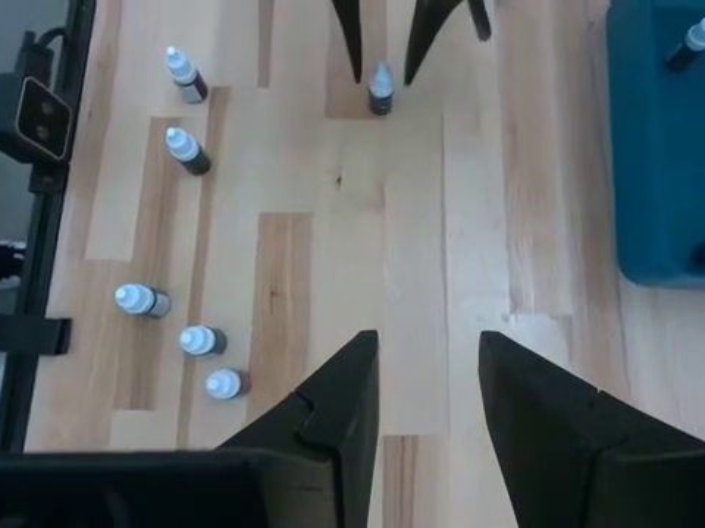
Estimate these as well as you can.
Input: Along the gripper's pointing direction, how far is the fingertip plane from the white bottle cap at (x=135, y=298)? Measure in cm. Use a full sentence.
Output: For the fingertips to be even with the white bottle cap at (x=135, y=298), the arm must advance 16.8 cm.
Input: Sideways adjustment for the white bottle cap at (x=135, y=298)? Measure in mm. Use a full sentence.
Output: The lateral move that lines the hand up with the white bottle cap at (x=135, y=298) is 162 mm left.
